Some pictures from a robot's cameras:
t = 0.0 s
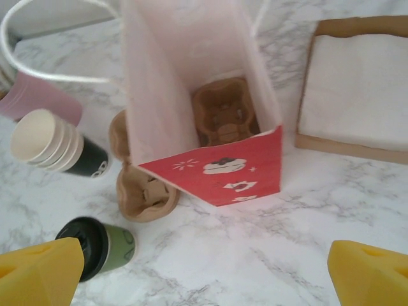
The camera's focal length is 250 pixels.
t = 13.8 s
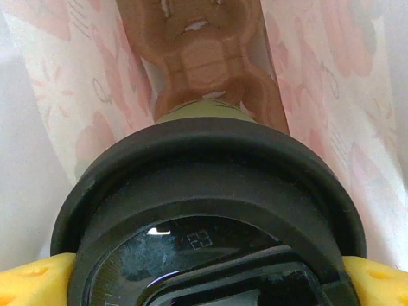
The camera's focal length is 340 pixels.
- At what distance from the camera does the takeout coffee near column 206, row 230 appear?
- Approximately 3.0 in
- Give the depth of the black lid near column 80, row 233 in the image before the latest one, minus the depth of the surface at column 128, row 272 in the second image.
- 10.3 in
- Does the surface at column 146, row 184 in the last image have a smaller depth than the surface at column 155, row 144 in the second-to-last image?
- Yes
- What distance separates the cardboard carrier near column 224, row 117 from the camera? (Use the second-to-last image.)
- Approximately 18.4 in
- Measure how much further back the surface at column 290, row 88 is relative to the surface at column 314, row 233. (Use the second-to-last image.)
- Approximately 3.3 in
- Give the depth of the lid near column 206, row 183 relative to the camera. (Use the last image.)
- Approximately 2.9 in
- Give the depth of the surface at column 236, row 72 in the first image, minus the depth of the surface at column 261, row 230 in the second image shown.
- 14.4 in
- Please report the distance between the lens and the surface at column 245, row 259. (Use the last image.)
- Approximately 3.0 in
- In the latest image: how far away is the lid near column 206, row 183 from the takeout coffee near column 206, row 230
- Approximately 0.4 in
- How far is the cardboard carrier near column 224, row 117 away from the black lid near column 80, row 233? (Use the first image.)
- Approximately 11.8 in
